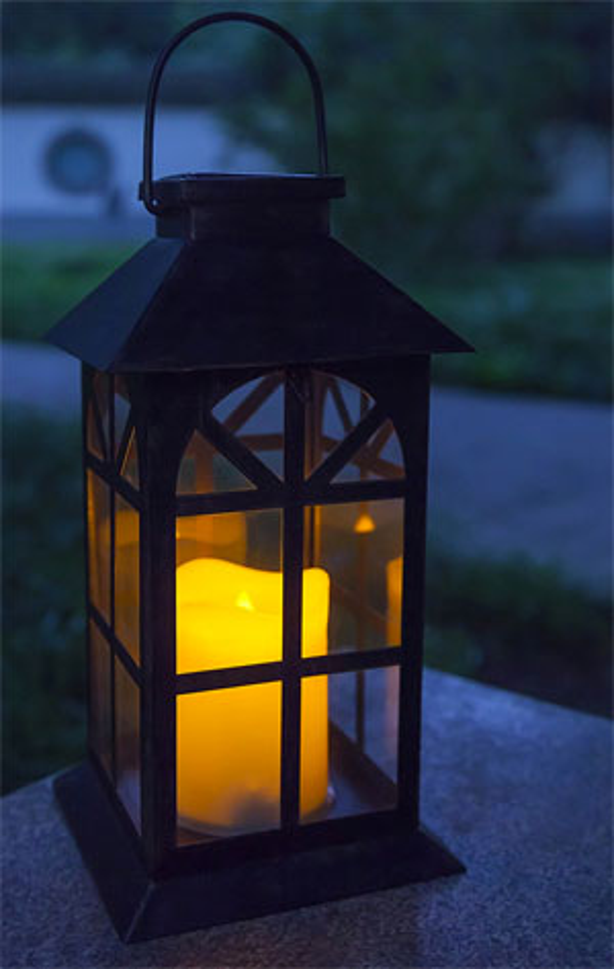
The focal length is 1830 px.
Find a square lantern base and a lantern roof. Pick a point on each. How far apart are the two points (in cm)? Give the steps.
Square lantern base: at (234, 879), depth ≈ 74.1 cm
Lantern roof: at (248, 308), depth ≈ 69.0 cm
Gap across the image ≈ 22.6 cm
Depth gap = 74.1 - 69.0 = 5.1 cm
Total distance = √(gap across the image² + depth gap²) = √(22.6² + 5.1²) = 23.2 cm
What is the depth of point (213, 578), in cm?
71.9
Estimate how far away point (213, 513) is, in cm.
69.5
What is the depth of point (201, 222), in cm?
70.4
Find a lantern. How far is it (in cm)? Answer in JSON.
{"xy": [254, 554], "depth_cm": 71.5}
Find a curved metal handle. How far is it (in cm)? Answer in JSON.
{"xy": [183, 37], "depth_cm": 69.8}
